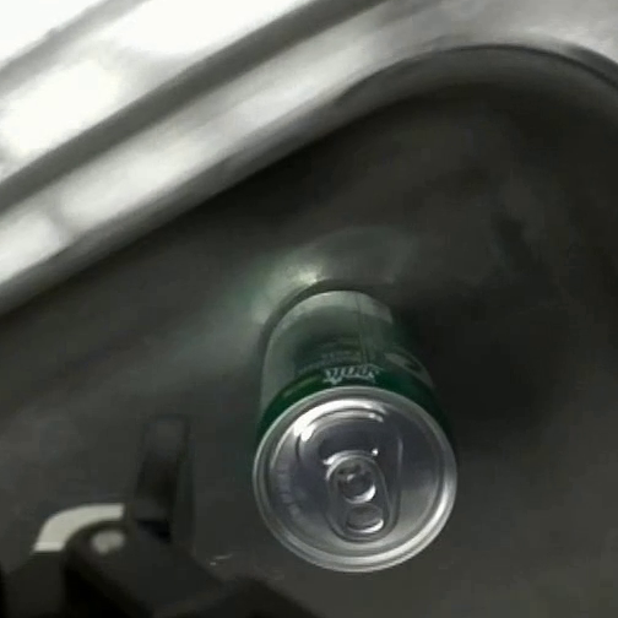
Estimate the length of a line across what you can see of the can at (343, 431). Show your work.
Actual size ~ 4.9 cm
Endpoints: (259, 431), (446, 431)
Apparent size = 446 - 259 = 187 px
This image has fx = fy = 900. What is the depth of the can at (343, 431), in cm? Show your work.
Distance = focal length * actual size / apparent size = 900 * 4.9 / 187 = 23.6 cm
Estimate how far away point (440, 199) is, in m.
0.30
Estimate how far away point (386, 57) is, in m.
0.18
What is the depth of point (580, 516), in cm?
32.0
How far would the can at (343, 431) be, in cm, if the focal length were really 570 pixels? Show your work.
Distance = focal length * actual size / apparent size = 570 * 4.9 / 187 = 14.9 cm
